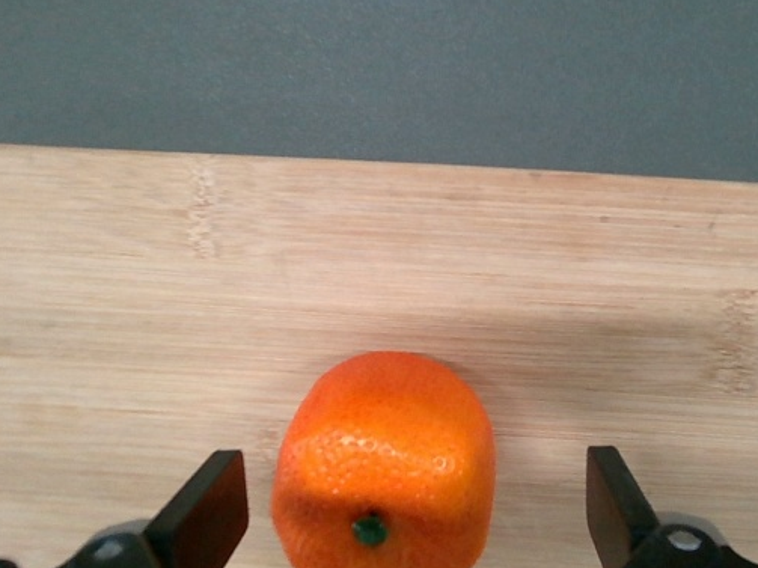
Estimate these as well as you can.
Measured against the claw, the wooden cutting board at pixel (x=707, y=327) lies right.
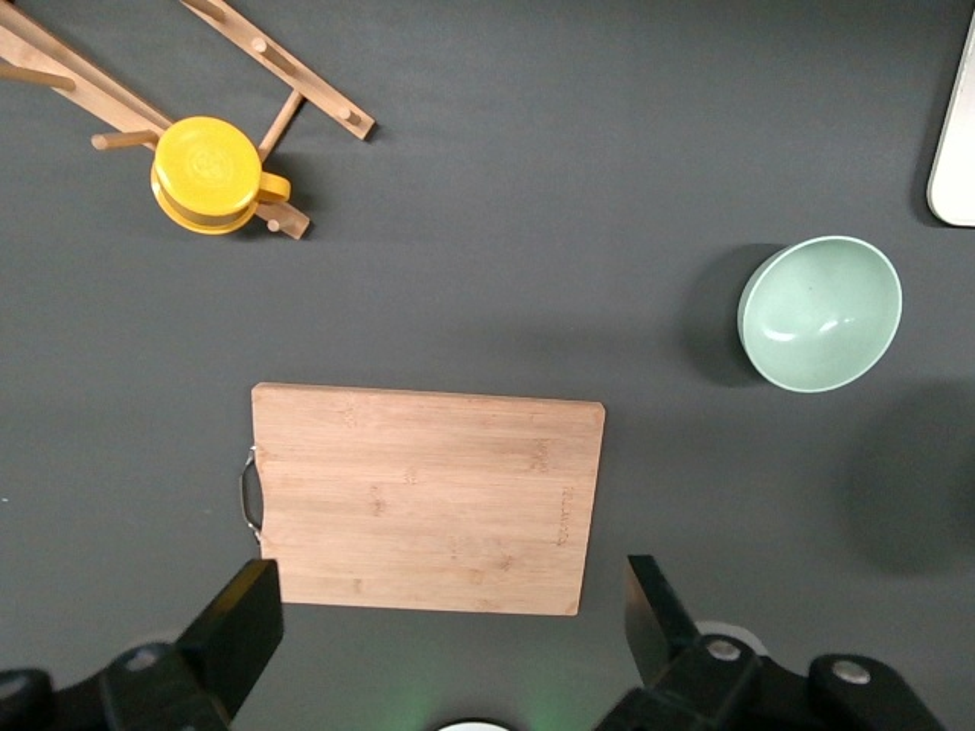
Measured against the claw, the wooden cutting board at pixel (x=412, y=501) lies left.
